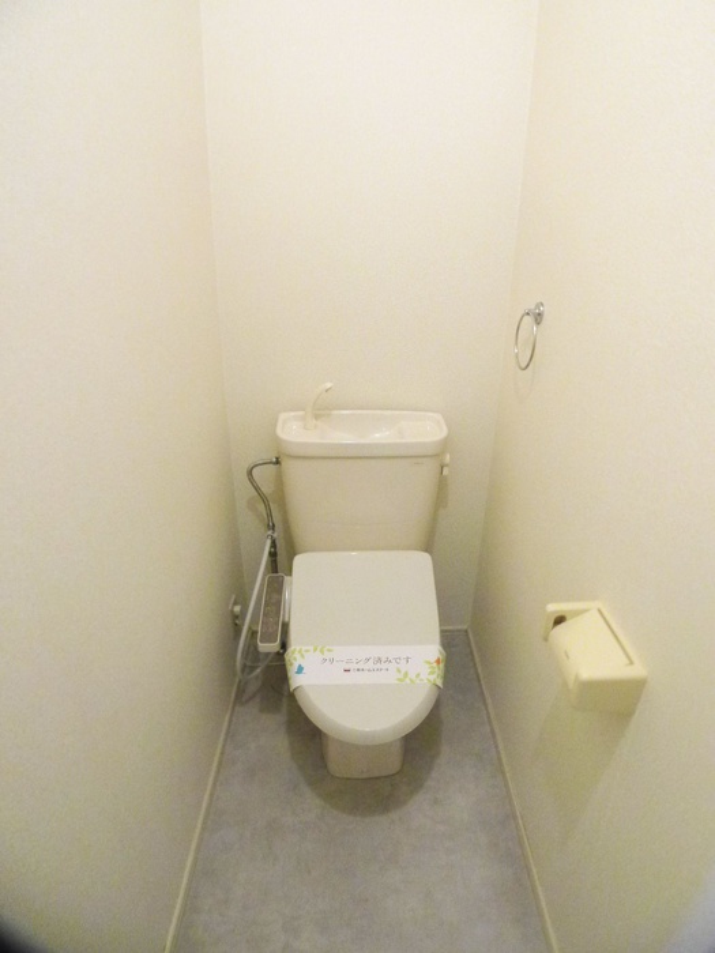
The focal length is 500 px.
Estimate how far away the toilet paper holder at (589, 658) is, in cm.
78.0
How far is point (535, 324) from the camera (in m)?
1.118
